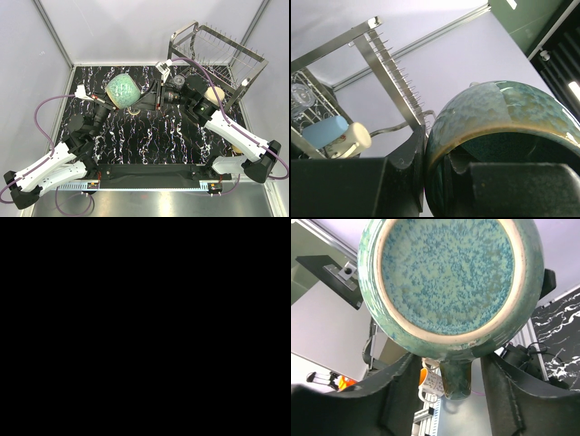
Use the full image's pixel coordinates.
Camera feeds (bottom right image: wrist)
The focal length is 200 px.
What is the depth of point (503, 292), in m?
0.10
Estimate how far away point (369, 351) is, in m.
0.71
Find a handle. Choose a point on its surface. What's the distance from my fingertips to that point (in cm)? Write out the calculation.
Where the fingertips would meet: at (451, 350), depth ≈ 14.9 cm
Handle: at (456, 378), depth ≈ 13.8 cm
Ahead = object depth − fingertip depth = 13.8 − 14.9 = -1.1 cm
Right of the fingertips ≈ 0.4 cm
Down from the fingertips ≈ 1.8 cm
Distance = √(ahead² + right² + down²) = √((-1.1)² + 0.4² + 1.8²) = 2.1 cm
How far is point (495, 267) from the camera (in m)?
0.10
